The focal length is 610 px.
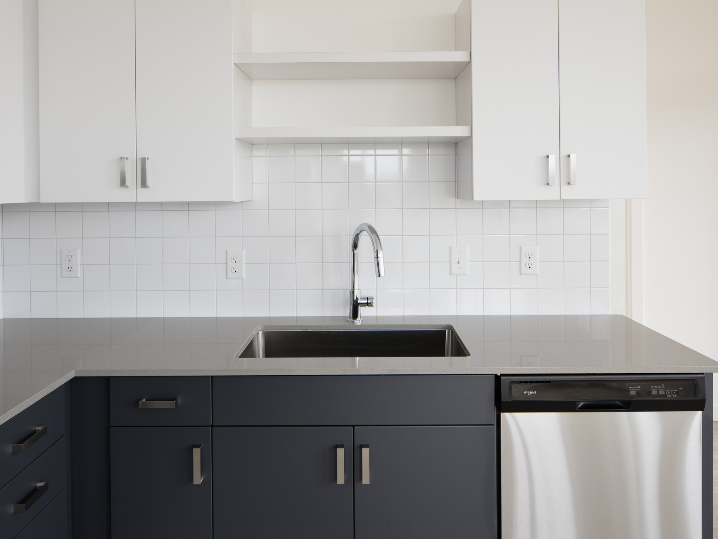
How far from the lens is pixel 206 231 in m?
2.45

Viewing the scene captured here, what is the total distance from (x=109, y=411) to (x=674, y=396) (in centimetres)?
160

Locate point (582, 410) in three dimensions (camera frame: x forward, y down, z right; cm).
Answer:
(172, 40, 63)

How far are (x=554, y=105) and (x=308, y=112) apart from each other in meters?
0.94

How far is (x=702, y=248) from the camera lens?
335 cm

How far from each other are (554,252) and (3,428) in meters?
1.97

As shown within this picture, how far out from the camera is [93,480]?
1764mm

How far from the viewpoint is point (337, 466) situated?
5.69 ft

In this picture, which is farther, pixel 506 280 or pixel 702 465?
pixel 506 280

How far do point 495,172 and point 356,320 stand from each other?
0.75 meters

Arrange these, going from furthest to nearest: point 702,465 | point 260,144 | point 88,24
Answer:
point 260,144
point 88,24
point 702,465

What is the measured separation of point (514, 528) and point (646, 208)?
2270mm

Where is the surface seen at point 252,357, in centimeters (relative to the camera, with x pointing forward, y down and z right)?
(210, 30, -37)

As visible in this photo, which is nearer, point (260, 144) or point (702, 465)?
point (702, 465)

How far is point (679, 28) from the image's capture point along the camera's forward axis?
3.27 metres

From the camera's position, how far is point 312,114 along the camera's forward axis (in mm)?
2430

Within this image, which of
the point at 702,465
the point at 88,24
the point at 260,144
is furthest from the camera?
the point at 260,144

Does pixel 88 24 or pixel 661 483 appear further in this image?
pixel 88 24

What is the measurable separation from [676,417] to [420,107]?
1.43m

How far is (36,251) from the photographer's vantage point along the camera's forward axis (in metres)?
2.45

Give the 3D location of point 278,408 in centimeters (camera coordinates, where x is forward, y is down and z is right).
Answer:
(174, 39, -23)

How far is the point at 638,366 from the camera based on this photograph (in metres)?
1.69

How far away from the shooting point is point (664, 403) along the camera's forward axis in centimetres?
171
